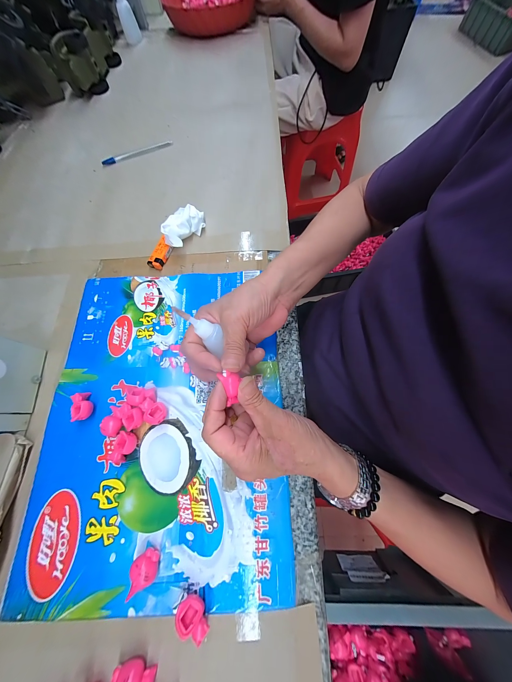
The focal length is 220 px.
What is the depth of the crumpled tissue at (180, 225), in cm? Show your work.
Endpoints: (164, 237), (203, 213)
Physical size ≈ 7.4 cm
Size in pixels = √((203 - 164)² + (237 - 213)²) = 46 px
Distance = focal length · physical size / size in pixels = 220 · 7.4 / 46 = 35.4 cm
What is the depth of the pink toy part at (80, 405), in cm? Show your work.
Endpoints: (82, 392), (82, 420)
Physical size ≈ 3.5 cm
Size in pixels = 420 - 392 = 28 px
Distance = focal length · physical size / size in pixels = 220 · 3.5 / 28 = 27.5 cm
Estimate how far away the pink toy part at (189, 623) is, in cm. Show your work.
Endpoints: (187, 594), (198, 646)
Physical size ≈ 4.9 cm
Size in pixels = √((198 - 187)² + (646 - 594)²) = 53 px
Distance = focal length · physical size / size in pixels = 220 · 4.9 / 53 = 20.3 cm
